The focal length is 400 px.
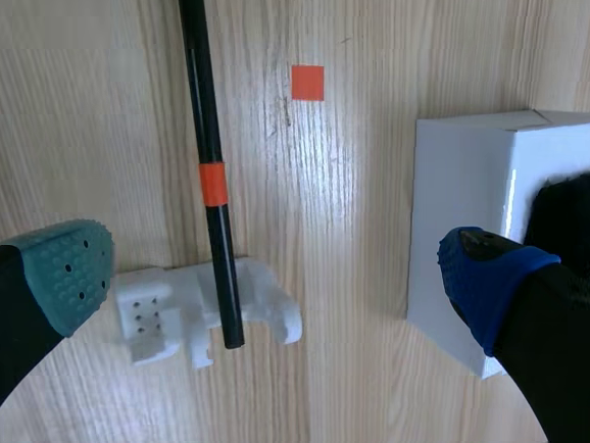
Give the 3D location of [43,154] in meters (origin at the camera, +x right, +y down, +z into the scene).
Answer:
(-0.117, -0.031, 0.189)

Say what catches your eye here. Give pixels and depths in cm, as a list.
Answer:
- white holder (153,314): 21.9 cm
- black cloth (578,213): 21.9 cm
- white box (465,179): 22.4 cm

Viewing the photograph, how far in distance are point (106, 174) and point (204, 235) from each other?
0.196ft

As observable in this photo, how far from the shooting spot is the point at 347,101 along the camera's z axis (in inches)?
9.34

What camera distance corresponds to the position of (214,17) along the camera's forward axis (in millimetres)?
198

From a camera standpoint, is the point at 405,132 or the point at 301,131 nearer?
the point at 301,131

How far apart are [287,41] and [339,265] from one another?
14.3 cm

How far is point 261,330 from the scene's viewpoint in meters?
0.264

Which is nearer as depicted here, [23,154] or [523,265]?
[523,265]

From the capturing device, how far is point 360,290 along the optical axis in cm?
28.4

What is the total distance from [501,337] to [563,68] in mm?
299

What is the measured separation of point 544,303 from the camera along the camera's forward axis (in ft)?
0.235

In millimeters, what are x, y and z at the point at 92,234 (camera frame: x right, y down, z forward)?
(-51, 3, 103)

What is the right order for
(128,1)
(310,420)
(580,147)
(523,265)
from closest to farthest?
(523,265)
(128,1)
(580,147)
(310,420)

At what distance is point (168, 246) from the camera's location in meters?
0.224

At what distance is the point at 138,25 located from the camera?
187mm

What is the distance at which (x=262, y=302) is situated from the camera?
0.717 feet

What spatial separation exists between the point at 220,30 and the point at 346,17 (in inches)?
2.81
